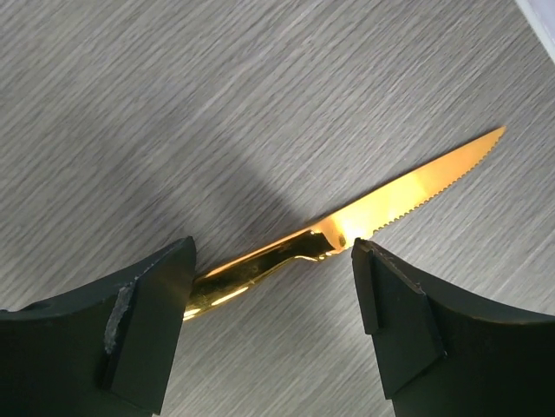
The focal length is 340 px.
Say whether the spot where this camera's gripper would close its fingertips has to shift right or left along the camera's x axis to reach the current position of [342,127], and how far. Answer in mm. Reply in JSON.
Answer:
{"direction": "right", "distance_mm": 33}

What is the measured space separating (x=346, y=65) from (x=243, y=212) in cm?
8.4

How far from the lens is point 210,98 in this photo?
0.148m

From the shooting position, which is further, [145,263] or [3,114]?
[3,114]

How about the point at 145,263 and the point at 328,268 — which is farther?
the point at 328,268

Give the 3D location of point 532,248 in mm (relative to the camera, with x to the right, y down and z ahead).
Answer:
(143, 23, 189)

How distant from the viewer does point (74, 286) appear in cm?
14.7

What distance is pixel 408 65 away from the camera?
164 mm

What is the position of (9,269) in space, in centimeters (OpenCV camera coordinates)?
(-11.3, 2.6, 14.1)

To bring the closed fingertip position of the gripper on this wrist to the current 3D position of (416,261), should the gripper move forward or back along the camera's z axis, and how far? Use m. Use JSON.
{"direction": "forward", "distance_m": 0.027}

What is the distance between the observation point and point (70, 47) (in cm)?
13.6

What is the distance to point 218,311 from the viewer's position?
0.522ft

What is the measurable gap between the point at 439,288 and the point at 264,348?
102mm

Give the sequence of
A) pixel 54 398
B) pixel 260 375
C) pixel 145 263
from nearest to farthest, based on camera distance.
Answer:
pixel 54 398 → pixel 145 263 → pixel 260 375

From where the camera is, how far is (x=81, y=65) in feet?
0.452

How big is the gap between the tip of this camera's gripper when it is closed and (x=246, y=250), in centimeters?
1.5

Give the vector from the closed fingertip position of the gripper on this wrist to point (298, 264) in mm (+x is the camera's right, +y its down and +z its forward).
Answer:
(12, 9, 15)

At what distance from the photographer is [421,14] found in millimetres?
162

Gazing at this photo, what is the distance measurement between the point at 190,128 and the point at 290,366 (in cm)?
12.4

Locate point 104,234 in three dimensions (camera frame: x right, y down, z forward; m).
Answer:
(-0.076, 0.011, 0.147)

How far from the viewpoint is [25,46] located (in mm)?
133

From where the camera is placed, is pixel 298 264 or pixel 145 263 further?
pixel 298 264

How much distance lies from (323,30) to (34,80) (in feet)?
0.406

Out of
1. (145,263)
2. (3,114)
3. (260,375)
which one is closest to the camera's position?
(145,263)

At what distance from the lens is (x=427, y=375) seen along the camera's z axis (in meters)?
0.080

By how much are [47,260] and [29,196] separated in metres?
0.028

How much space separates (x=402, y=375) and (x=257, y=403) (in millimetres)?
99
